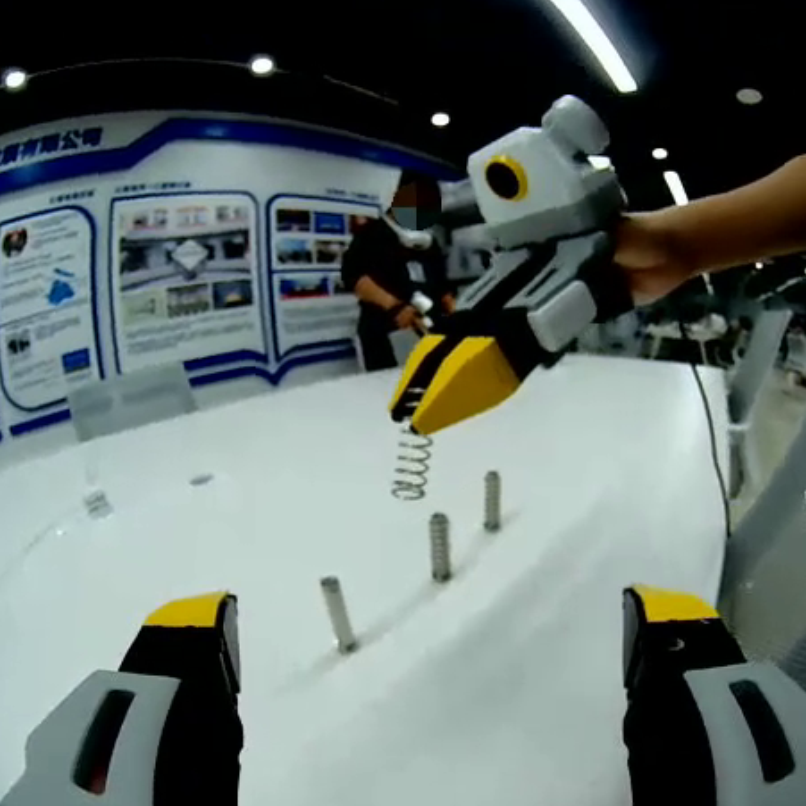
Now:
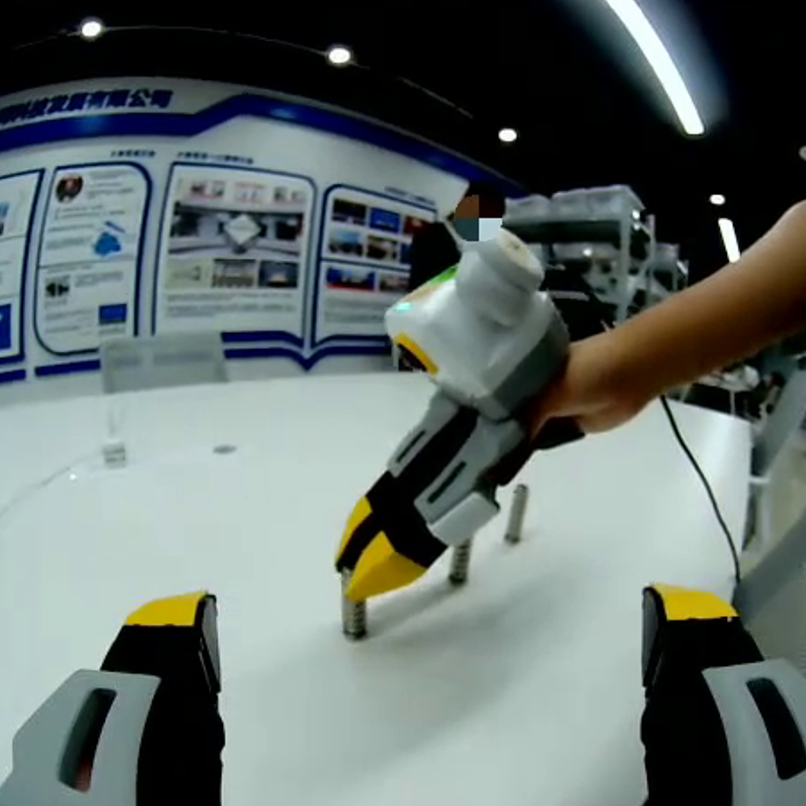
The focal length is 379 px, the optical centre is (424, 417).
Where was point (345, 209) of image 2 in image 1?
[289, 218]
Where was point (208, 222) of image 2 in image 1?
[155, 253]
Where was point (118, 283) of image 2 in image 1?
[77, 328]
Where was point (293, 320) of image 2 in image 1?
[254, 337]
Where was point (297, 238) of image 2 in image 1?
[246, 255]
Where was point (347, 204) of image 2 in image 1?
[290, 213]
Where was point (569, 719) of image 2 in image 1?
[571, 700]
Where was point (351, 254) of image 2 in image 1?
[301, 262]
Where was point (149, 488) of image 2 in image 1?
[134, 533]
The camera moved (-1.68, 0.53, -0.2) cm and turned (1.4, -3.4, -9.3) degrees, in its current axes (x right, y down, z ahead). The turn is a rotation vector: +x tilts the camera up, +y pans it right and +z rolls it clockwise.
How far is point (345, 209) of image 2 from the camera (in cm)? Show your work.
Match in image 1: (289, 218)
Lens distortion: too large to triangulate
Estimated depth ≈ 221.8 cm
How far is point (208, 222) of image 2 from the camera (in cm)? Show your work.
Match in image 1: (155, 253)
Lens distortion: too large to triangulate
Estimated depth ≈ 168.7 cm
